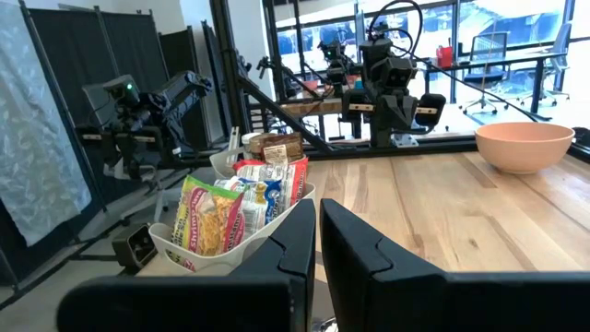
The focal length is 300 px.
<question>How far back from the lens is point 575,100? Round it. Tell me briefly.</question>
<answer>3.8 metres from the camera.</answer>
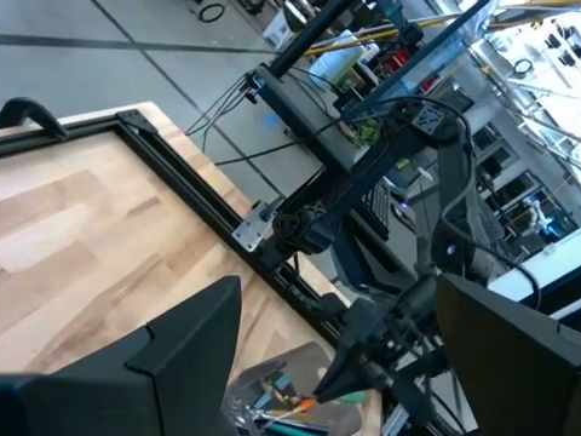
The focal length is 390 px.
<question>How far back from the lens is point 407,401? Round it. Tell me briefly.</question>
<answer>0.4 metres from the camera.</answer>
